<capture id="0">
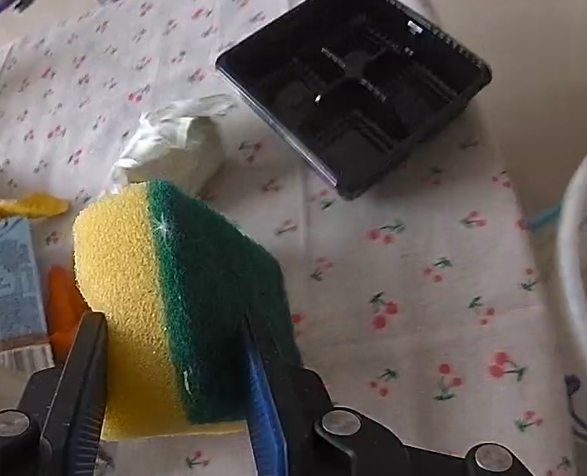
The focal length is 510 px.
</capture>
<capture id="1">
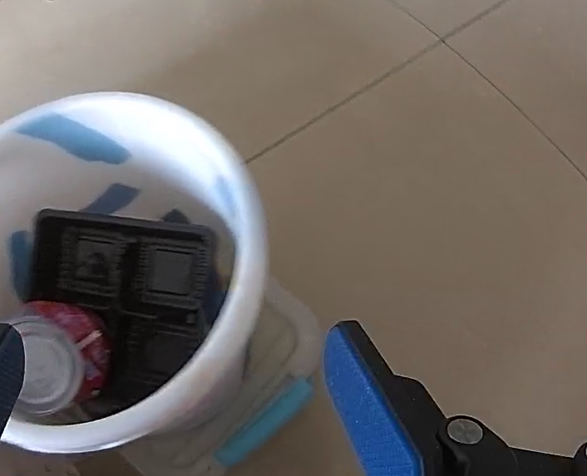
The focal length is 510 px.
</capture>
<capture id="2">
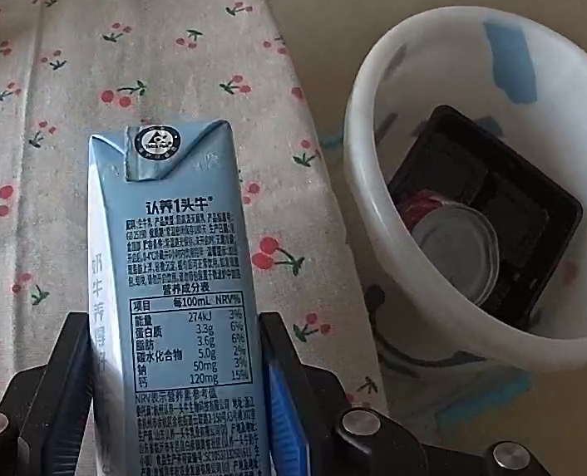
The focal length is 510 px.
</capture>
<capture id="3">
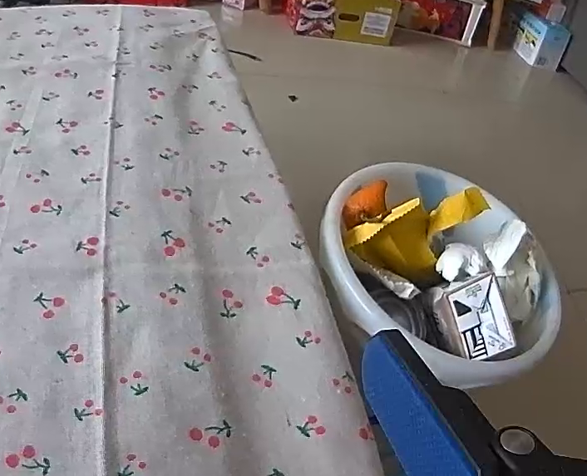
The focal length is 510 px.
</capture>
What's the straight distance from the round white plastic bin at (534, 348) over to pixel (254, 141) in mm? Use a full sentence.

The real-world distance between the round white plastic bin at (534, 348) and pixel (254, 141) is approximately 241 millimeters.

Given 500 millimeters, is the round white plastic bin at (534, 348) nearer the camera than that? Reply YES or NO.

YES.

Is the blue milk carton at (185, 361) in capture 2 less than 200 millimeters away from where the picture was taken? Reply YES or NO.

YES.

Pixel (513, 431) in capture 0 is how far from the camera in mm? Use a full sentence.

Looking through the camera, pixel (513, 431) in capture 0 is about 207 millimeters away.

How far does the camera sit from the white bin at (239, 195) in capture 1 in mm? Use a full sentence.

By my estimate, the white bin at (239, 195) in capture 1 is 231 millimeters from the camera.

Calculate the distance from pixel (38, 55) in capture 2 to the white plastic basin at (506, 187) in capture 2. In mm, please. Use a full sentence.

Pixel (38, 55) in capture 2 and the white plastic basin at (506, 187) in capture 2 sit about 277 millimeters from each other.

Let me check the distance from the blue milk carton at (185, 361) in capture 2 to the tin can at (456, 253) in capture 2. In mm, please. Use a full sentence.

Between the blue milk carton at (185, 361) in capture 2 and the tin can at (456, 253) in capture 2, the distance is 167 millimeters.

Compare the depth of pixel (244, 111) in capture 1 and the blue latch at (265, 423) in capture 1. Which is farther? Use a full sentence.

For pixel (244, 111) in capture 1 versus the blue latch at (265, 423) in capture 1, the deeper object is pixel (244, 111) in capture 1.

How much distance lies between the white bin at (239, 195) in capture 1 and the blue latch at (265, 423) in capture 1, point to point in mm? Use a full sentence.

In the real scene, the white bin at (239, 195) in capture 1 and the blue latch at (265, 423) in capture 1 are separated by 208 millimeters, point to point.

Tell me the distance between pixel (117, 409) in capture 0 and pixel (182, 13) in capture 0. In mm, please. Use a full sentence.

In the real scene, pixel (117, 409) in capture 0 and pixel (182, 13) in capture 0 are separated by 370 millimeters, point to point.

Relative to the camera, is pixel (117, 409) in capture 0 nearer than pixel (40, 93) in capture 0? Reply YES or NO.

YES.

